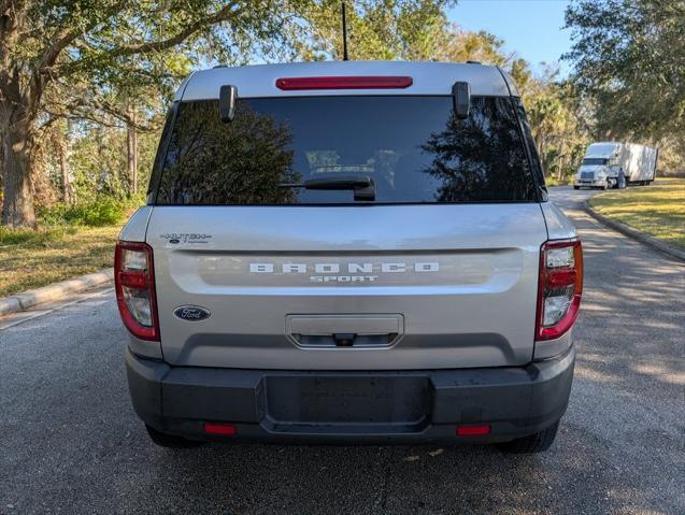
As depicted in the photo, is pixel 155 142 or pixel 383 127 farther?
pixel 155 142

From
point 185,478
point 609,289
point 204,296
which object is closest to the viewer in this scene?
point 204,296

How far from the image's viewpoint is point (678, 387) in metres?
4.09

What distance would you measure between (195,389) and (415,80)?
1.69 metres

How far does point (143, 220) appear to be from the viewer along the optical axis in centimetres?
239

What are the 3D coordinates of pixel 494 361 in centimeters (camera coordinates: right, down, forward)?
(65, 45, 233)

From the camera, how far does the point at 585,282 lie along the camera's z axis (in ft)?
25.7

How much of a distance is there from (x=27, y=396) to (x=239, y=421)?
261 cm

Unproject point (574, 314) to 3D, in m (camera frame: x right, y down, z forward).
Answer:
(1.04, 0.26, 2.44)

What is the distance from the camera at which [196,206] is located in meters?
2.38

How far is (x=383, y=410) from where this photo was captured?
7.53 feet

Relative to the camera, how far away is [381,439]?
89.7 inches

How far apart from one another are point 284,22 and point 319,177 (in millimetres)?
9748

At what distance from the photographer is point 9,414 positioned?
3.73 m

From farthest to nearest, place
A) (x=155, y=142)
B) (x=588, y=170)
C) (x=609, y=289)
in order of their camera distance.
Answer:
(x=588, y=170) > (x=155, y=142) > (x=609, y=289)

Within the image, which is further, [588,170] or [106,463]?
[588,170]

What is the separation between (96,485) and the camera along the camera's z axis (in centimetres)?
284

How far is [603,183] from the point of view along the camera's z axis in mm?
35688

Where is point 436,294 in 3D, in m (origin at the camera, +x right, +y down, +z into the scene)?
(0.39, 0.15, 2.25)

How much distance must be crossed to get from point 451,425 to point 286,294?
88cm

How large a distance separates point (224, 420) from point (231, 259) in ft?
2.26

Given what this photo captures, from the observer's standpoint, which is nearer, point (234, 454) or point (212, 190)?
point (212, 190)

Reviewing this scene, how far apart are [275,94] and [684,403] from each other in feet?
11.5
